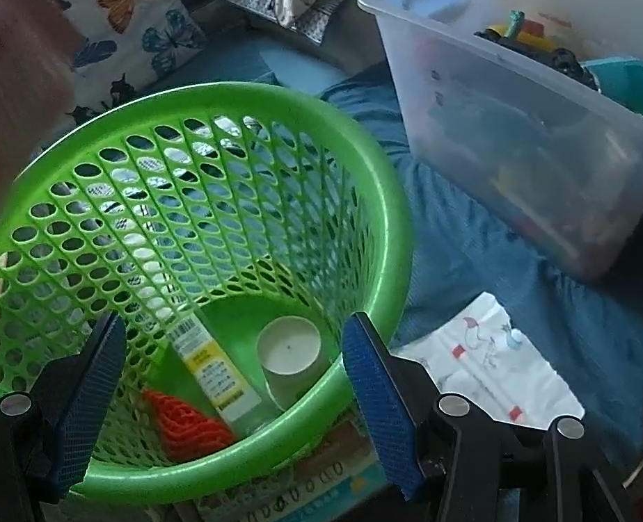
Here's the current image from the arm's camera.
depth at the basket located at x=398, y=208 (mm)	194
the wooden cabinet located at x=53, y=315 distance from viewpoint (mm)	Wooden cabinet not found.
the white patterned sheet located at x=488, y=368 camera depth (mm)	423
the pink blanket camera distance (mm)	Not visible.
